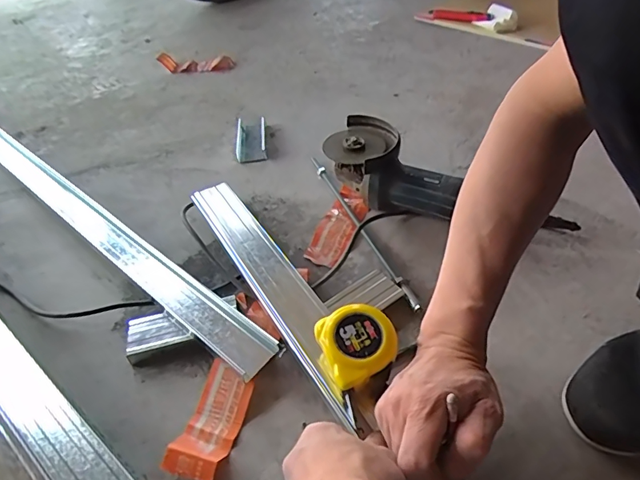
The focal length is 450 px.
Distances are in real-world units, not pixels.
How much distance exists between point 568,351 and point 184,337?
399mm

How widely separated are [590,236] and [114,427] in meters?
0.58

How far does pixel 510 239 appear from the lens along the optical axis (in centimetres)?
39.0

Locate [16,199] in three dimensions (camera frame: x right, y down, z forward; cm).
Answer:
(-47.3, -6.4, 70.9)

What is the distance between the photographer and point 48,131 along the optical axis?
85.2 cm

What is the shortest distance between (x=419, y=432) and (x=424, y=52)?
917mm

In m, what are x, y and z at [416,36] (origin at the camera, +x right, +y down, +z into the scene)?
(0.234, -0.494, 1.093)

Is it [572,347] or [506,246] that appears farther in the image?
[572,347]

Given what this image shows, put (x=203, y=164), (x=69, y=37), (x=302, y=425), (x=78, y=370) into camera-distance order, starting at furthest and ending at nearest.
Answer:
(x=69, y=37)
(x=203, y=164)
(x=78, y=370)
(x=302, y=425)

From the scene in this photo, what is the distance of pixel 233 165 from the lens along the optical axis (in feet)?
2.44

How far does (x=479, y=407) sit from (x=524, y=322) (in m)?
0.20

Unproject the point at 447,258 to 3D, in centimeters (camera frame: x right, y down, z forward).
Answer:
(11.4, 1.7, 40.5)

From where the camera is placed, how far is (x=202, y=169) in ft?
2.46

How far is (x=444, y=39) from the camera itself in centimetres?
106.2

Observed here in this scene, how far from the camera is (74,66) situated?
3.497ft

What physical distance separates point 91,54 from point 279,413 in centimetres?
104.5

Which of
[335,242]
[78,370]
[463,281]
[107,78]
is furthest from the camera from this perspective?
[107,78]

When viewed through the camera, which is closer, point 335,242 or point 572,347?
point 572,347

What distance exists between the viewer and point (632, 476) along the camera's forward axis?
369mm

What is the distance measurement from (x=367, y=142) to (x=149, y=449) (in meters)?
0.44

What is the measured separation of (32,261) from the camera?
61.0cm

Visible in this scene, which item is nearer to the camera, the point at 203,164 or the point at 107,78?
the point at 203,164

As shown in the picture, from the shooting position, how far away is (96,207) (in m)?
0.64
